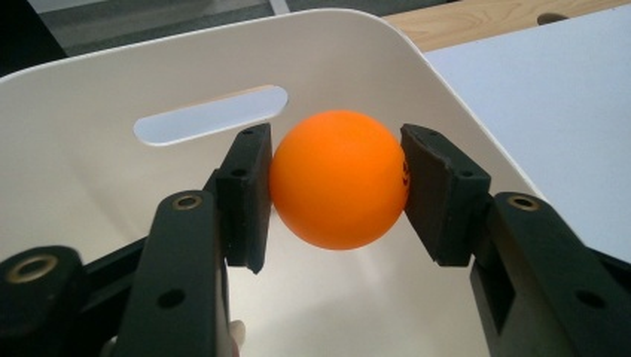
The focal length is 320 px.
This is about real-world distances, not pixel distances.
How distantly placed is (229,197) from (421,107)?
0.095 m

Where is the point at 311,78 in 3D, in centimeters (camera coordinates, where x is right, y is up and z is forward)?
(-0.2, 5.4, 17.4)

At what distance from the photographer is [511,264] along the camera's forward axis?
6.5 cm

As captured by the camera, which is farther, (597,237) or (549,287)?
(597,237)

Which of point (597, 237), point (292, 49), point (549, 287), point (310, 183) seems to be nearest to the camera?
point (549, 287)

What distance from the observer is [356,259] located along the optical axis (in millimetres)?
237

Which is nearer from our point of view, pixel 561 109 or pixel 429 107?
pixel 429 107

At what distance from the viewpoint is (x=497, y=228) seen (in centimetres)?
7.2

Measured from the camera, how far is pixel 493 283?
7.5cm

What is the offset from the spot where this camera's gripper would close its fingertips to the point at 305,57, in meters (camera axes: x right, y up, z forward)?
(-0.010, 0.057, 0.057)

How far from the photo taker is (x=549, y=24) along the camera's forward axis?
1.281 ft

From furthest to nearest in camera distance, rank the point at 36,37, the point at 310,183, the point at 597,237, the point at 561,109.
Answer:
the point at 36,37 → the point at 561,109 → the point at 597,237 → the point at 310,183

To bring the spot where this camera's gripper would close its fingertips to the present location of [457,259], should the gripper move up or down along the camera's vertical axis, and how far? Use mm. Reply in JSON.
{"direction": "down", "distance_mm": 27}

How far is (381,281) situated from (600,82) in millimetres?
327

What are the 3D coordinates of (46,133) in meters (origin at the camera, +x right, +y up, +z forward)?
(-0.124, 0.021, 0.147)

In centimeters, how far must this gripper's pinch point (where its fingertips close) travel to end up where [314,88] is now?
8.6

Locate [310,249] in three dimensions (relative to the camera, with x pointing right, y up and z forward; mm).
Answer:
(-4, -53, 242)

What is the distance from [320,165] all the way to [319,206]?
0.037 ft

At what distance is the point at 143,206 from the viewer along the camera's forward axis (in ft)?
0.670

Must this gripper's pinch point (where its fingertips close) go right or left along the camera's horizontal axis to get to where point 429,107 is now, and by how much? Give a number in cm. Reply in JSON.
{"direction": "right", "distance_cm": 4.3}

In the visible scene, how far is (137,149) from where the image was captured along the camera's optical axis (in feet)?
0.582

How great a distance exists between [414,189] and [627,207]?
0.280 m

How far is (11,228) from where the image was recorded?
0.151 m

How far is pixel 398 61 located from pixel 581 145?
261mm

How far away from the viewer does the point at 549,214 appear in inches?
2.82

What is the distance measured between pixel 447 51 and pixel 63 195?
374 millimetres
